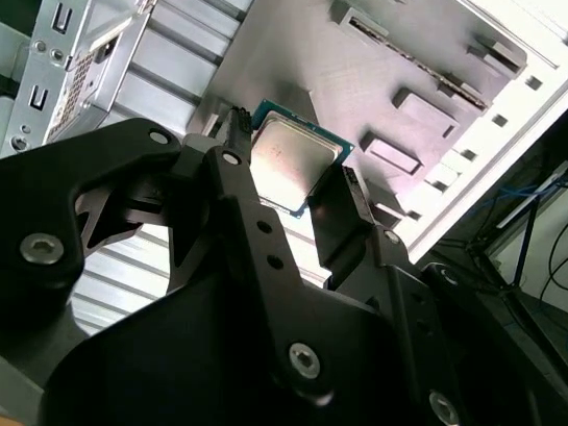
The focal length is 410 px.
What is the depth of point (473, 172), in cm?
39.9
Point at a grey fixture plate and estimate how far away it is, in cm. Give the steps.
Position in the image: (290, 43)
Endpoints: (247, 18), (462, 133)
Apparent size = sqrt((462 - 247)^2 + (133 - 18)^2) = 244 px
Real size ≈ 21.4 cm
Distance = focal length * real size / apparent size = 410 * 21.4 / 244 = 36.0 cm
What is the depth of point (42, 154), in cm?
8.4
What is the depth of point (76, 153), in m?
0.089
